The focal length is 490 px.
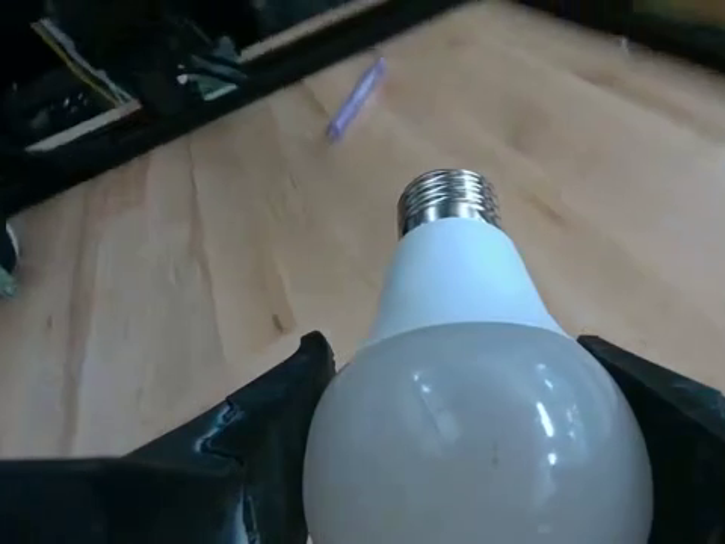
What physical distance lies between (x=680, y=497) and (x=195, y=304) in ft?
0.985

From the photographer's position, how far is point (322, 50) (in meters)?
0.542

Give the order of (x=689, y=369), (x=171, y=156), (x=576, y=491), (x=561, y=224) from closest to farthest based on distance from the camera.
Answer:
(x=576, y=491) → (x=689, y=369) → (x=561, y=224) → (x=171, y=156)

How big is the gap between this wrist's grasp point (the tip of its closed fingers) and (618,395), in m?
0.039

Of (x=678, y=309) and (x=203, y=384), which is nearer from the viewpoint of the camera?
(x=678, y=309)

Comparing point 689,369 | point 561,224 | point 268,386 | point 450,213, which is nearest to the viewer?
point 268,386

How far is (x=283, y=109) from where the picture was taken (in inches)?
19.78

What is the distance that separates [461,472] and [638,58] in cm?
40.4

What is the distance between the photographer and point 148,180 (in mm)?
485

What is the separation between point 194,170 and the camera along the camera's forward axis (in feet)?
1.540

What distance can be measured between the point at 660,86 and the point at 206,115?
1.407 feet

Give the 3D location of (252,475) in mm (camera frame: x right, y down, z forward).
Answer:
(-14, 26, 65)

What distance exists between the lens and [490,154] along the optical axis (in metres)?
0.332

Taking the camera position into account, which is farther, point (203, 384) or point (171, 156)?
point (171, 156)

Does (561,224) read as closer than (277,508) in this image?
No

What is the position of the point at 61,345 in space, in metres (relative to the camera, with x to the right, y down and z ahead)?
(-0.198, 0.049, 0.343)

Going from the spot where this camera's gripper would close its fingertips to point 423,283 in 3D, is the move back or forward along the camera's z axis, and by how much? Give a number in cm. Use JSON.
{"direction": "back", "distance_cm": 2.0}

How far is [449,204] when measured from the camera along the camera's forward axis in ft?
0.367

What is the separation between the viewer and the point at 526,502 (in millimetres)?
58

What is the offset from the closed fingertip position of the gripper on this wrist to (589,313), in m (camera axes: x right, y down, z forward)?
(0.084, 0.000, 0.111)

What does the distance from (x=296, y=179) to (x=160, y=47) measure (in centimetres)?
22.8

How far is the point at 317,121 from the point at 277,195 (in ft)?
0.358

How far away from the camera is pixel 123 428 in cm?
27.0

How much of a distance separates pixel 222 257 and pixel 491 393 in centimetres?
31.2

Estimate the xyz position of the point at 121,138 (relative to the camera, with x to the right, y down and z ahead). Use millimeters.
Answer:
(-246, -138, 530)

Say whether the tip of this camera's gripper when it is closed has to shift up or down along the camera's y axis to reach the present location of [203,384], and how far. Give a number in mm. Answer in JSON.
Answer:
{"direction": "down", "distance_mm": 41}

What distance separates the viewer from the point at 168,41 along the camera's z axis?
0.499 metres
